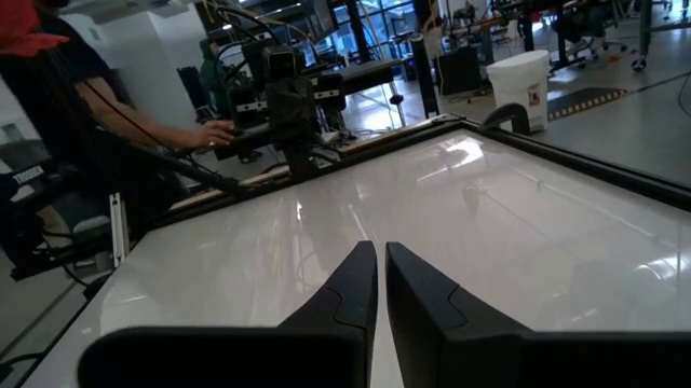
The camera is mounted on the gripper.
Q1. What's the camera depth reading for pixel x=582, y=171? A rough figure will do.
A1. 0.45 metres

Q2. what is distance between pixel x=150, y=315 and pixel x=588, y=95
A rough figure will do.
A2. 3.85 metres

Q3. Along the viewing direction, how far away is pixel x=150, y=315? A rough figure will do.
A3. 0.44 metres

Q4. How far away does pixel x=637, y=247 sit from the point where this was shot? A rough figure will do.
A4. 0.31 metres

Q5. Pixel x=588, y=95 or pixel x=446, y=184, which one's closer?
A5. pixel x=446, y=184

